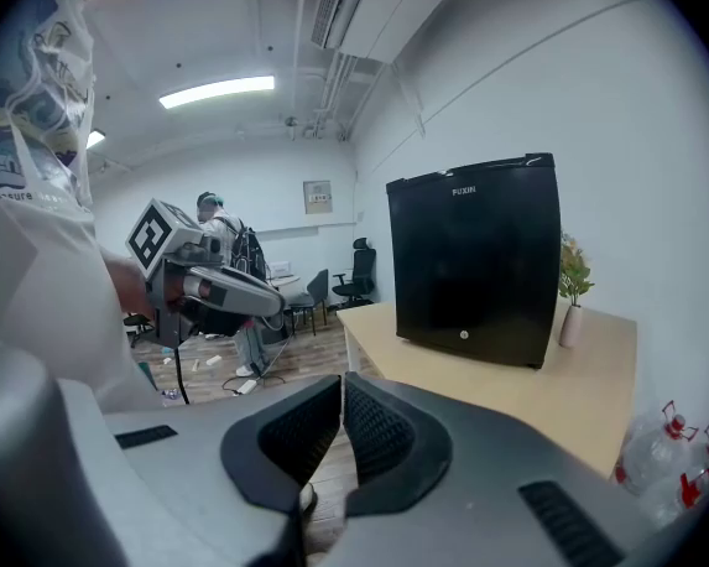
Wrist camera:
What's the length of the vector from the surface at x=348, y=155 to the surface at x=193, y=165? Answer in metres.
2.47 meters
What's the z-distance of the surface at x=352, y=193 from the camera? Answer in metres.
2.87 meters
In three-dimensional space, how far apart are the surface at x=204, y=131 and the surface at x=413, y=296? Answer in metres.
3.39 meters
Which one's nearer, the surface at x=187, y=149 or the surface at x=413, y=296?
The surface at x=413, y=296
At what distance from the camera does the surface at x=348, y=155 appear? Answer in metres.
2.72 meters
